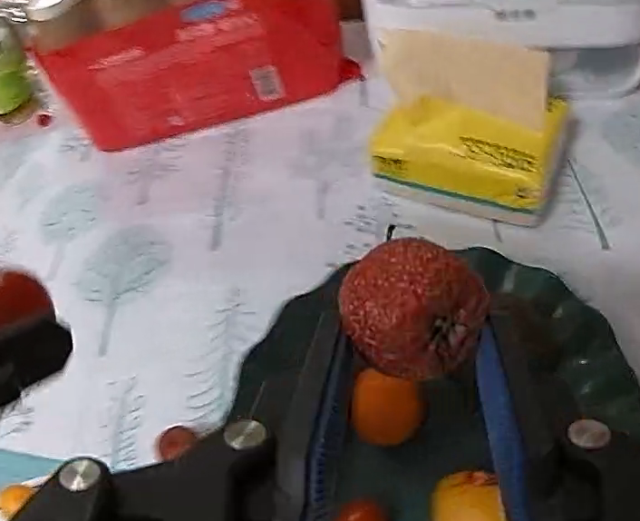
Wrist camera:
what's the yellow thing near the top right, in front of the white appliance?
It's a yellow pack of tissues with one sheet sticking out of the top.
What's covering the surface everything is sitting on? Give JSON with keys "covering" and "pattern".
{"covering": "white tablecloth", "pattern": "trees"}
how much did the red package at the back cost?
can't tell from a photo
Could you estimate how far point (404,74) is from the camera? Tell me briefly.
I'd say 0.391 m.
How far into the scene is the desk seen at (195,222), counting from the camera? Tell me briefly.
The camera is 0.466 m from the desk seen at (195,222).
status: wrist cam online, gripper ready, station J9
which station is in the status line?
The station is J9.
